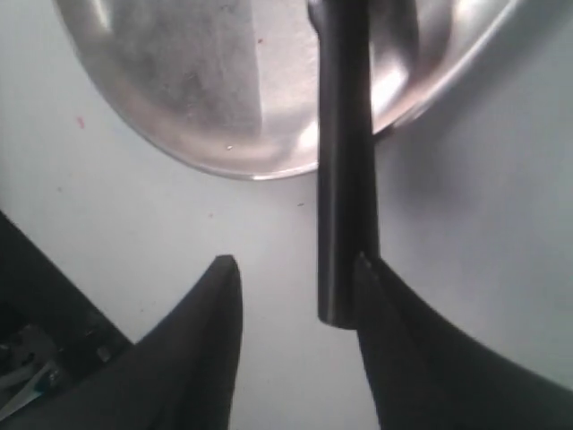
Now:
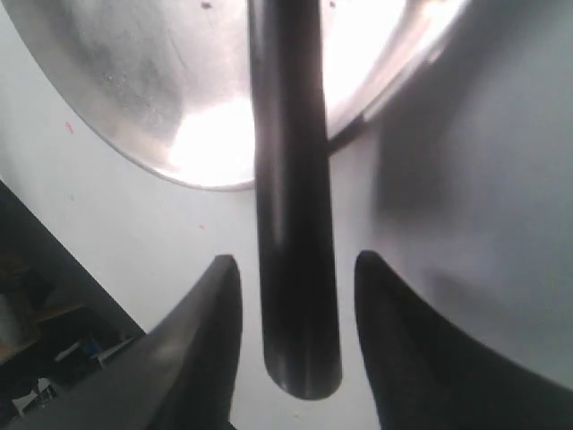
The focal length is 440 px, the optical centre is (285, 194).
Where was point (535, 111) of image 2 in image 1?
[487, 152]
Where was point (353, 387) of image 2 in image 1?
[332, 349]
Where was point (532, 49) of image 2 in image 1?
[489, 115]
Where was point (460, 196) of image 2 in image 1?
[435, 202]
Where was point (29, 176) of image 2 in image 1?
[12, 164]
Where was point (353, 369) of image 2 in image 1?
[334, 334]
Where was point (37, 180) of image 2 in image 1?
[22, 169]
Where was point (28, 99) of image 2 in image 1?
[37, 93]
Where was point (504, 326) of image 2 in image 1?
[454, 291]
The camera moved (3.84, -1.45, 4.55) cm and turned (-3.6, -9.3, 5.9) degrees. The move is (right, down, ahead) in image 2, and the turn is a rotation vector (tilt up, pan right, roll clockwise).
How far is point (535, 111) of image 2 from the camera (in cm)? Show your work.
Same point in image 1: (487, 152)
Lens distortion: small
With the camera's turn undone = (487, 152) rotated by (3.6, 9.3, -5.9) degrees = (576, 92)
Shift in x = 576 - 535 = 41 px
Pixels from centre = 576 - 285 = 291 px
Depth = (focal length * move right - pixels from centre * move ahead) / shift = (440 * 3.84 - 291 * 4.55) / 41 = (1689.6 - 1324.05) / 41 = 365.55 / 41 = 8.9 cm
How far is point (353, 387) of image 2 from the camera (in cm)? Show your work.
Same point in image 1: (332, 349)
Lens distortion: small
With the camera's turn undone = (332, 349) rotated by (3.6, 9.3, -5.9) degrees = (419, 314)
Shift in y = 314 - 387 = -73 px
Pixels from centre = 314 - 194 = 120 px
Depth = (focal length * move down - pixels from centre * move ahead) / shift = (440 * (-1.45) - 120 * 4.55) / (-73) = (-638 - 546) / (-73) = -1184 / (-73) = 16.2 cm
